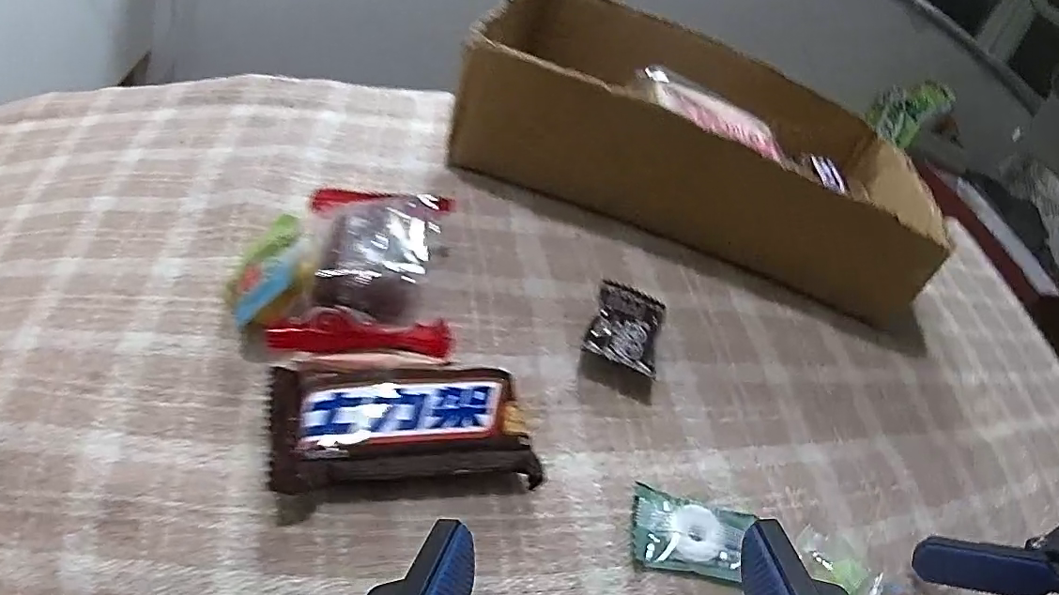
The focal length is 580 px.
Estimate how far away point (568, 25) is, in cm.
33.3
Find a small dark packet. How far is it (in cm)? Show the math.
Pixel: (626, 328)
Edges: (594, 317), (656, 338)
Span in pixels = √((656 − 594)² + (338 − 317)²) = 65 px
Real span ≈ 2.4 cm
Distance = focal length × real span / span in pixels = 580 × 2.4 / 65 = 21.4 cm
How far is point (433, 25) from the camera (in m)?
0.59
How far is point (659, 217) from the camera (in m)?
0.26
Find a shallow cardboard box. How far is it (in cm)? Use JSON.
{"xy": [543, 115], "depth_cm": 22.6}
